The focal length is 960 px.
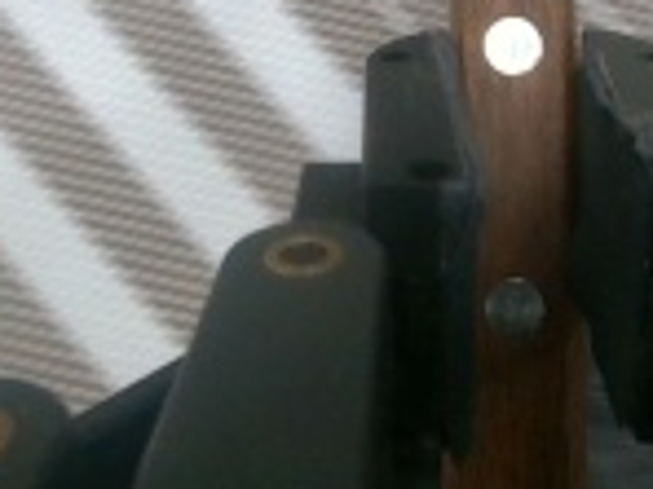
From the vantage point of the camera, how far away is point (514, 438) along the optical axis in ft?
0.331

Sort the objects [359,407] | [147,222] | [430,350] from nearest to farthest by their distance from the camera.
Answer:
[359,407], [430,350], [147,222]

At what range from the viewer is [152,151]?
0.149 meters

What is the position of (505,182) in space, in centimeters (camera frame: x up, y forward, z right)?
(0.7, 10.3, 2.0)

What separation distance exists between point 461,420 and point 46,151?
0.287ft

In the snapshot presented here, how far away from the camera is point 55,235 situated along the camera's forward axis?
0.488 feet

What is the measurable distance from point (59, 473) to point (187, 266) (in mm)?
80

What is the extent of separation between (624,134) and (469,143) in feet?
0.048

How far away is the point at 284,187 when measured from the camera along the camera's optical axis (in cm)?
14.7

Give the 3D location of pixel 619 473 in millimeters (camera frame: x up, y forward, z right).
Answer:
(-30, 123, 39)

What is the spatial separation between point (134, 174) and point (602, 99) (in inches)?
3.09

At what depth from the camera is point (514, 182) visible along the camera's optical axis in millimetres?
103

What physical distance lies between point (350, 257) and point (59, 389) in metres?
0.079

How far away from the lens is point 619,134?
0.089 metres

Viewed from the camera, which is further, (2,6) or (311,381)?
(2,6)

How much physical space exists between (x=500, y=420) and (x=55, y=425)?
1.94 inches

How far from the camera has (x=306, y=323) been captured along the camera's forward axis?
0.238ft

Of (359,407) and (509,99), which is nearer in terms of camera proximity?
(359,407)

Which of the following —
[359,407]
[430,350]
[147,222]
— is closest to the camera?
[359,407]

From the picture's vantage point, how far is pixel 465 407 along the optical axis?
0.292 ft

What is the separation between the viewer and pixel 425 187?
8.5 cm

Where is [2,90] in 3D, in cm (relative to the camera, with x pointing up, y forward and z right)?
(2.4, 15.2, -4.8)
